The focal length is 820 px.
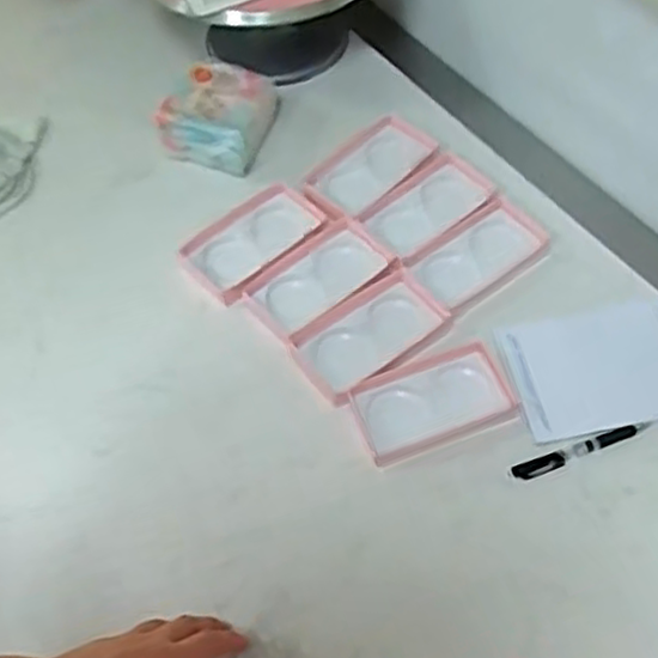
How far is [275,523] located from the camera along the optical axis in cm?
71.9

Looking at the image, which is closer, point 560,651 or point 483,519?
point 560,651

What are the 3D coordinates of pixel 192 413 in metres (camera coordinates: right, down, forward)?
(-0.129, 0.082, 0.781)

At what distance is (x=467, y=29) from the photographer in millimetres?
1045

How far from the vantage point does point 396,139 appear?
0.96m

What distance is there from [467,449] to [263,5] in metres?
0.53

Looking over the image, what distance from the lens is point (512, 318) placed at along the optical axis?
2.731 ft

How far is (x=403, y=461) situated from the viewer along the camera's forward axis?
2.424 ft

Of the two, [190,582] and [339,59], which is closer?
[190,582]

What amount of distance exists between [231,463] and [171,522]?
0.07 m

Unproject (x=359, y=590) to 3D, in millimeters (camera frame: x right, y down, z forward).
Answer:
(26, 224, 681)

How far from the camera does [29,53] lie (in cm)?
108.9

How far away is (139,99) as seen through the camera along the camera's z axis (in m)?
1.01

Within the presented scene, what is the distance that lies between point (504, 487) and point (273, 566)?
0.714 ft

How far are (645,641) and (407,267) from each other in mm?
419

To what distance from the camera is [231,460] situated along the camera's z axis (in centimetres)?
74.5

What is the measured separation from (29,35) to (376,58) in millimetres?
446

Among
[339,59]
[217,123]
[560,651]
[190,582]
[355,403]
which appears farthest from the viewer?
[339,59]

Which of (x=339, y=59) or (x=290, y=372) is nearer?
(x=290, y=372)

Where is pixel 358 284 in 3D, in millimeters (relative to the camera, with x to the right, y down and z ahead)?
(31, -44, 850)

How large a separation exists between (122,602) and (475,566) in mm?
302

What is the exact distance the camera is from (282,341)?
81.2 centimetres

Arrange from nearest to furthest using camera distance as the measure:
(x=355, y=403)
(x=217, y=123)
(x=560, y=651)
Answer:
(x=560, y=651) < (x=355, y=403) < (x=217, y=123)
